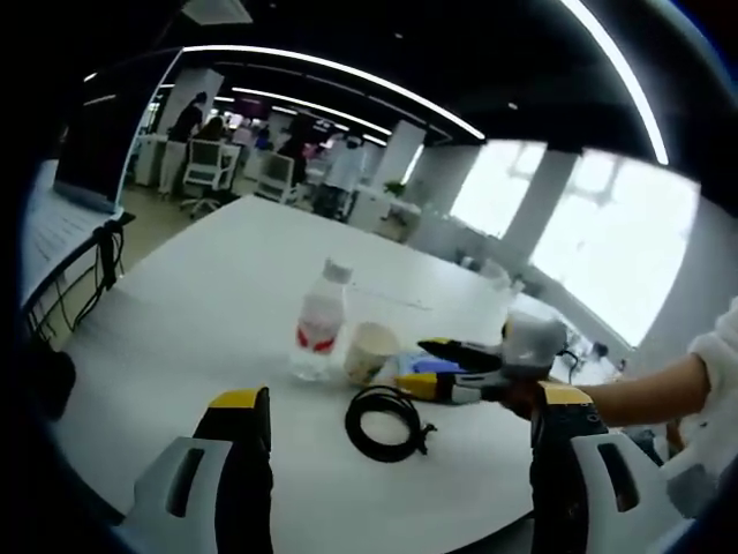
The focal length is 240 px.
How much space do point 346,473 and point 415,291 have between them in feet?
1.958

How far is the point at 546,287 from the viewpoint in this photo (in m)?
2.440

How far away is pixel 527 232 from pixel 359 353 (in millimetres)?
3297

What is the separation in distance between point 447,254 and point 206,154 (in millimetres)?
2871

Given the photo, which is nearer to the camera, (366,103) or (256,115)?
(256,115)

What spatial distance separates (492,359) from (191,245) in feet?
2.162

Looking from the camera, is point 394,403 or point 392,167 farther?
point 392,167

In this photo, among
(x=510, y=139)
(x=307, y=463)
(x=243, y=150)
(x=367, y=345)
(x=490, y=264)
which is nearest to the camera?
(x=307, y=463)

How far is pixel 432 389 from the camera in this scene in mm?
268

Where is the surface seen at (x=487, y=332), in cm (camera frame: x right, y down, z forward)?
(29.2, 15.0, 71.5)

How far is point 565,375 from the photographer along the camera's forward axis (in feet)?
2.241

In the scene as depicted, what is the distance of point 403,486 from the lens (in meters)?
0.219

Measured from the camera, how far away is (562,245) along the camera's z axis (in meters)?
2.412

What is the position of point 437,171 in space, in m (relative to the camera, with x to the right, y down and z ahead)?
(1.049, -2.691, 5.328)

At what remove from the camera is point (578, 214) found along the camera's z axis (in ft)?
7.439

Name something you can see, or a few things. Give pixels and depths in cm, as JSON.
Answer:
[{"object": "bottle", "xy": [316, 335], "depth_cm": 27.6}]

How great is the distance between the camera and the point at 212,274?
395mm

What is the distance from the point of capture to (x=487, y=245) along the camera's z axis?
2.731 metres
